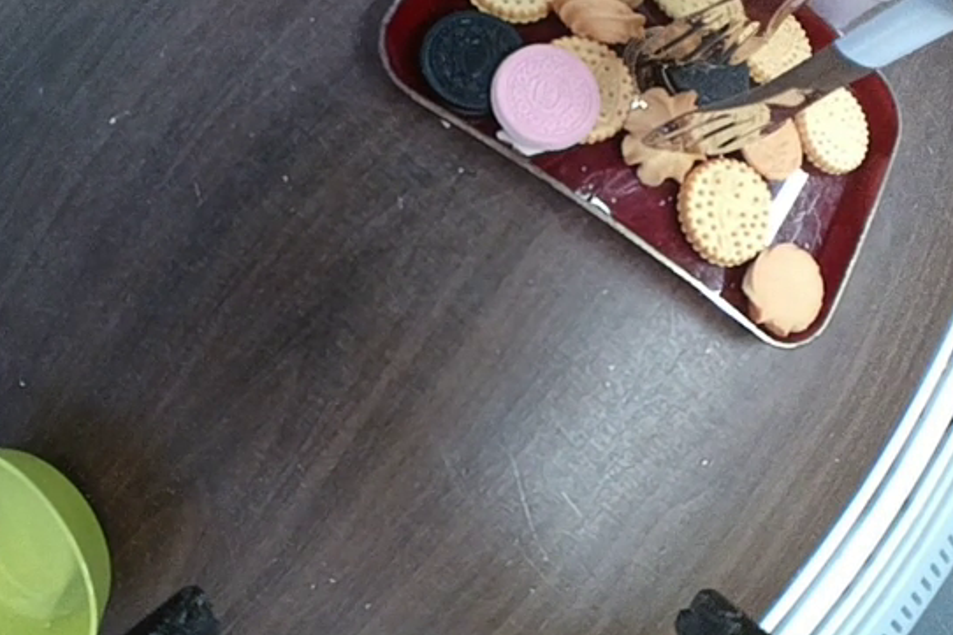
If the photo were flipped horizontally, which side would the green bowl at (7, 556) be on, right or left?

right

Suppose a fan blew on the green bowl at (7, 556) from the side that faces away from the centre of the picture. Which way would it get pushed, left or right?

right

